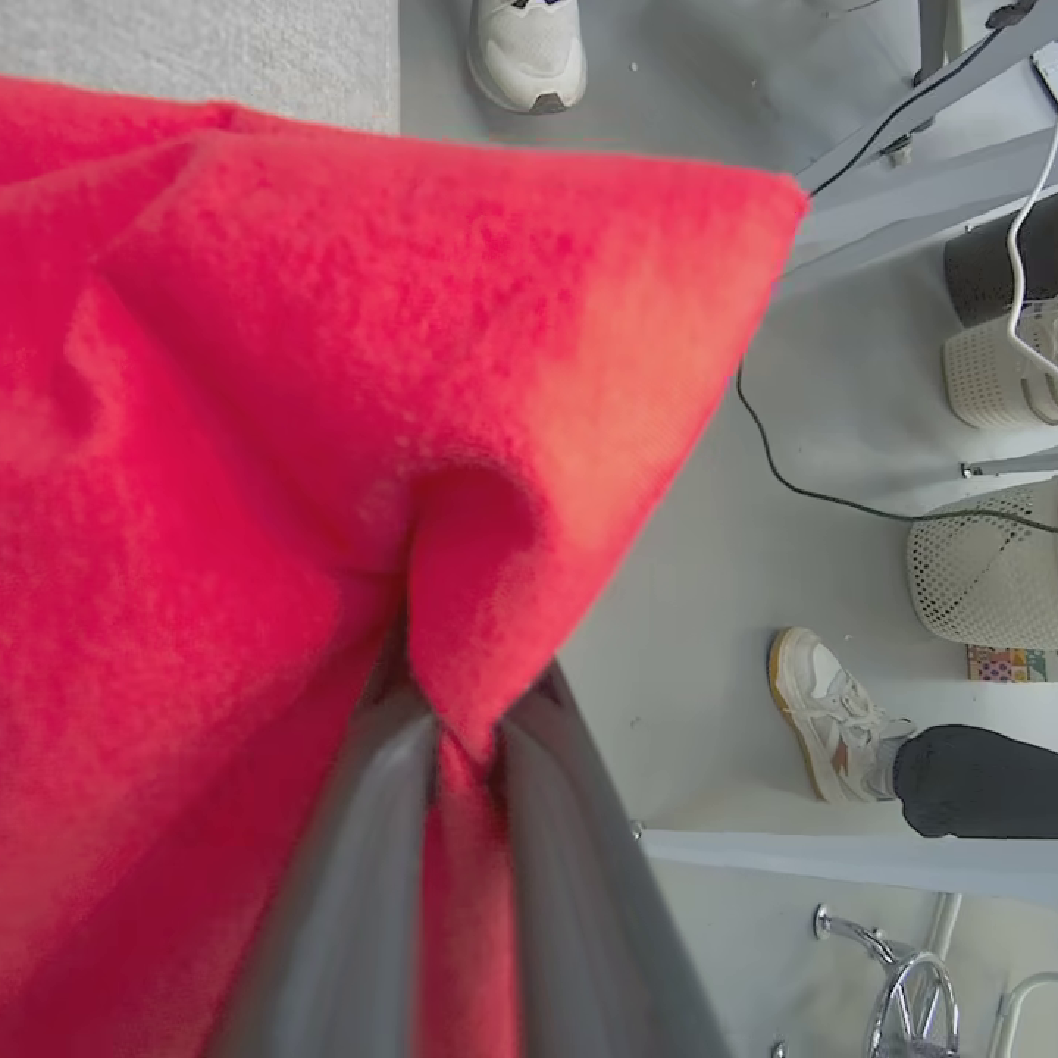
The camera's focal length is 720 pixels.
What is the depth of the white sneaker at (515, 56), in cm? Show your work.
True size ≈ 10.7 cm
Endpoints: (469, 56), (585, 56)
Apparent size = 585 − 469 = 116 px
Depth = focal length × true size / apparent size = 720 × 10.7 / 116 = 66.4 cm
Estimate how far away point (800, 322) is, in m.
1.183
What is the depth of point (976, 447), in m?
1.551
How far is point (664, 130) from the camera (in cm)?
95.9
